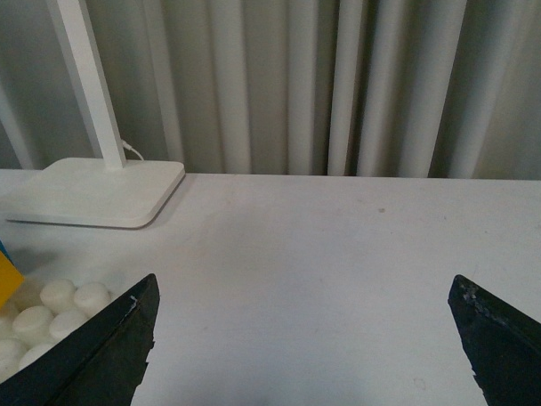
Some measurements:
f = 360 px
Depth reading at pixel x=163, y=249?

39.1 cm

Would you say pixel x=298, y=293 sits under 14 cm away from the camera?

no

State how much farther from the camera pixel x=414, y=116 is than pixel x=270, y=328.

19.9 cm

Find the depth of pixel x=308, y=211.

45.7 cm

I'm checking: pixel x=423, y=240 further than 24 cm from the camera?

yes

